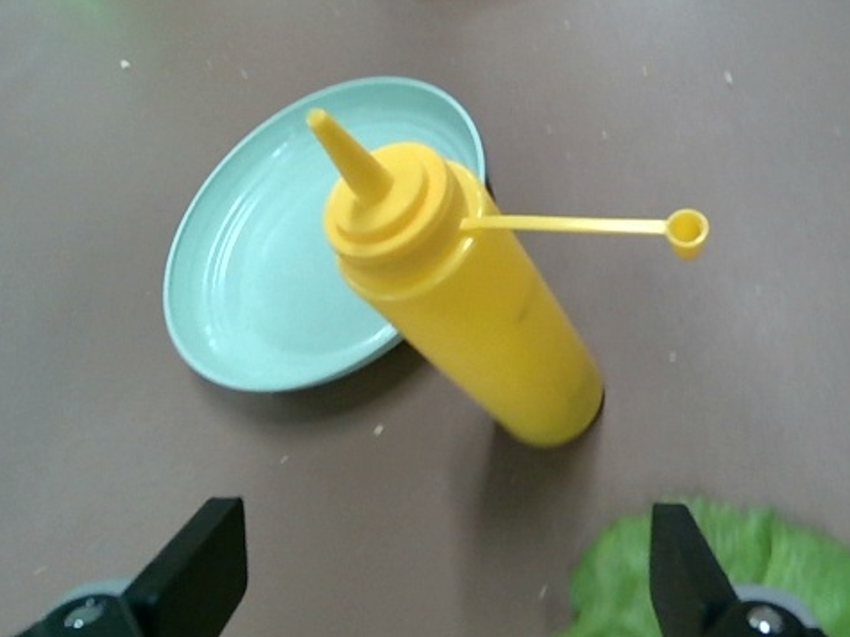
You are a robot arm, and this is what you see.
If the hand sits mid-frame, which side of it, right or left, has less room to spare because of the mint-green plate at (263, 315)?
Answer: left
If the camera had to dodge the mint-green plate at (263, 315), which way should it dodge, left or right?
Answer: right
